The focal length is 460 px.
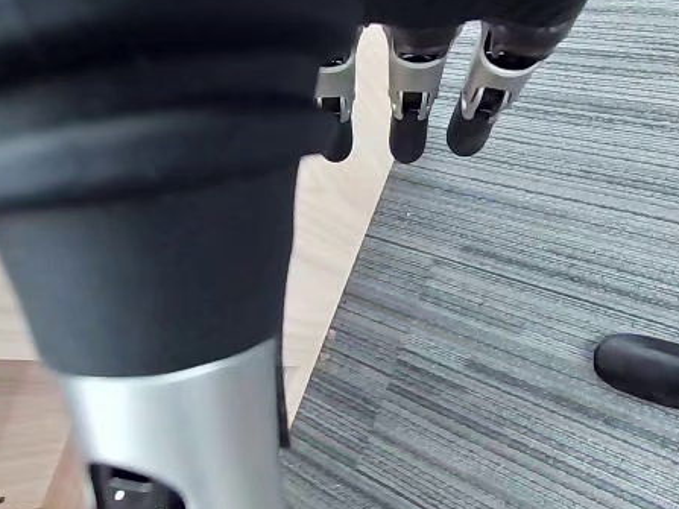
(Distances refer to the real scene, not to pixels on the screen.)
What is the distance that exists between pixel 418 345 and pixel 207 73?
616 millimetres

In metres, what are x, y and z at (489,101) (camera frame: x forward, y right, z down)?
(0.157, 0.051, -0.052)

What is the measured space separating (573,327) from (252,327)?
0.587 metres

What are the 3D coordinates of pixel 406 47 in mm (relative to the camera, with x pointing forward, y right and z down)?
(132, 19, -59)

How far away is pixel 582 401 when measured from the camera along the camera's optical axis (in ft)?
1.763

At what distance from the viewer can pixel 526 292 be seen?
59.1 cm

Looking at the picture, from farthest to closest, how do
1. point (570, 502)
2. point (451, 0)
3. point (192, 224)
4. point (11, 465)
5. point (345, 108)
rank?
point (11, 465)
point (570, 502)
point (345, 108)
point (451, 0)
point (192, 224)

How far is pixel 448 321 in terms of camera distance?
624mm

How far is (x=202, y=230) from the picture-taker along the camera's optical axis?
5.1 centimetres

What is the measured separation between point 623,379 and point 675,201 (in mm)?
222

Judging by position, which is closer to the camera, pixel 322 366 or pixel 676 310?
pixel 676 310

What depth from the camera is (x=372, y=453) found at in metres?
0.622

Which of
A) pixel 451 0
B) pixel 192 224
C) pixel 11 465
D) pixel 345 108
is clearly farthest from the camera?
pixel 11 465

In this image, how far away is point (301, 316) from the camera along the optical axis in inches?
25.22

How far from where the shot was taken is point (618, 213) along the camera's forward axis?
22.38 inches

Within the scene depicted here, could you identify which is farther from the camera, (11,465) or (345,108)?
(11,465)

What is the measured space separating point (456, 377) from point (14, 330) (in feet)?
1.613

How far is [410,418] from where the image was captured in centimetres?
61.3

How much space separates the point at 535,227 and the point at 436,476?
349 millimetres

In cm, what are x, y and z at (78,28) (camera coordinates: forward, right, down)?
(4.1, -2.3, -2.0)

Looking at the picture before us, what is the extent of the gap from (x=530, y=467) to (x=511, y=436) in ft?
0.127

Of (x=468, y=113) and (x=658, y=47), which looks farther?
(x=658, y=47)

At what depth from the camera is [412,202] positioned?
2.257 ft
